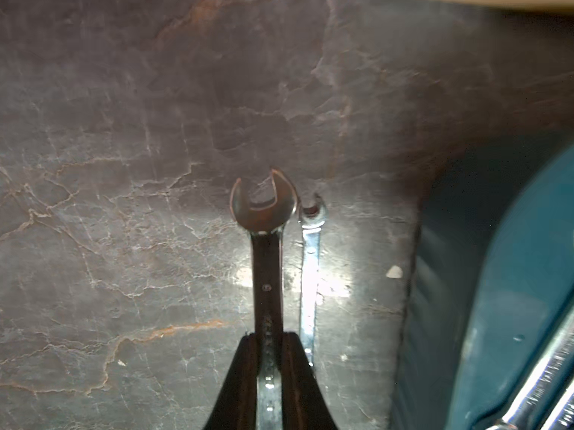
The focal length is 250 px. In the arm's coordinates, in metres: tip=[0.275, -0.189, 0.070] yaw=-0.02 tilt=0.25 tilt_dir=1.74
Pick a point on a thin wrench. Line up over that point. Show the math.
Thin wrench: at (311, 271)
Where the gripper would land: (270, 345)
Gap right in the picture ≈ 0.022 m
Gap up in the picture ≈ -0.002 m
Picture right, in the arm's axes = (cos(yaw), sin(yaw)) = (cos(-0.02), sin(-0.02)) = (1.000, -0.020)
Picture up, in the arm's axes = (-sin(yaw), cos(yaw)) = (0.020, 1.000)
Move = gap right × picture right + gap up × picture up = 0.022 × (1.000, -0.020) + (-0.002) × (0.020, 1.000) = (0.022, -0.002) m
Goal = tip + move = (0.275, -0.189) + (0.022, -0.002) = (0.297, -0.191) m
Length of the move = √(0.022² + (-0.002)²) = 0.022 m
Lined up to begin with (within 0.02 m)? 0.022 ≥ 0.02, so no
